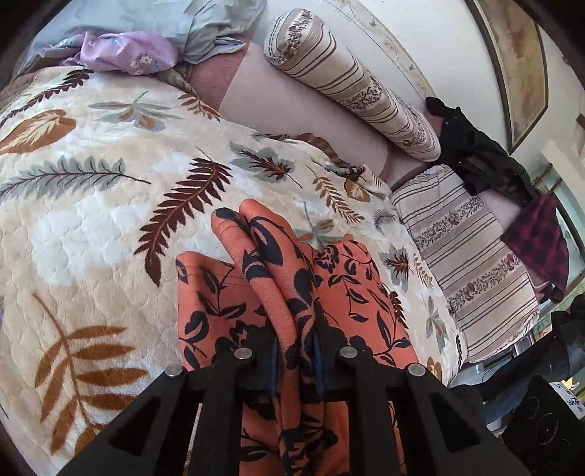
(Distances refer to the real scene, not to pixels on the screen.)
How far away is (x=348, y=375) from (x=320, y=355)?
14 mm

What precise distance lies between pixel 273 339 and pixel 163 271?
0.131 metres

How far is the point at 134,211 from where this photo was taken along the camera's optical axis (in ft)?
0.583

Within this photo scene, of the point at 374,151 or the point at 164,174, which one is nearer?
the point at 164,174

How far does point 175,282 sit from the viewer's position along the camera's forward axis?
173 millimetres

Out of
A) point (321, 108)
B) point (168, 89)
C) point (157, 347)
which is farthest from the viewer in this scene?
point (321, 108)

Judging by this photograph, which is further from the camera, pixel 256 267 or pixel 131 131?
pixel 131 131

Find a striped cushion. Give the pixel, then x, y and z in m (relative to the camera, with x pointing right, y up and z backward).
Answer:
(464, 256), at (0.607, -0.018, -0.617)

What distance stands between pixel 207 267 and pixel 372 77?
62.1 centimetres

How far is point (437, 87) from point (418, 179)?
590 mm

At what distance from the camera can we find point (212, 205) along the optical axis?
252 mm

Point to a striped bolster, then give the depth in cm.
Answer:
(351,84), 42.5 cm

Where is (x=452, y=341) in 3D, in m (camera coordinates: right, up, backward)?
(0.441, -0.245, -0.464)

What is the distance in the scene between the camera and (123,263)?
0.483 ft

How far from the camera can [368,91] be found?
17.38 inches

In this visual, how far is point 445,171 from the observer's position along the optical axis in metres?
0.716

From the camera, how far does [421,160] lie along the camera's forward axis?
77.1cm

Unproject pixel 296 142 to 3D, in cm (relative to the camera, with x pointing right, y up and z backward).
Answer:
(1.3, 29.1, -55.0)

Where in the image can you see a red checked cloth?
(538, 245)

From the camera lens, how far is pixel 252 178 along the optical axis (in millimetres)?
333
